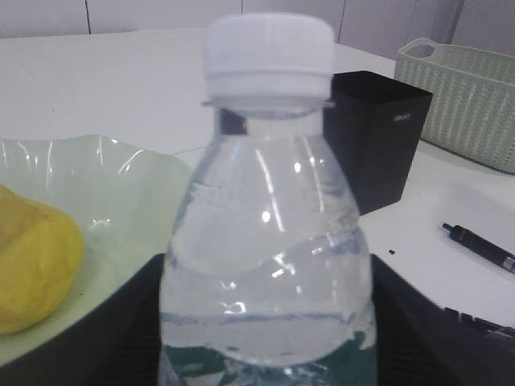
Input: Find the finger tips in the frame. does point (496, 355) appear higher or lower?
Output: lower
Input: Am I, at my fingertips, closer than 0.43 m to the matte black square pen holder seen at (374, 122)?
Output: yep
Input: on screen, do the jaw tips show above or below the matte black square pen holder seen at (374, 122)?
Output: below
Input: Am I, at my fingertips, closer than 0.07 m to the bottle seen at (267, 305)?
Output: yep
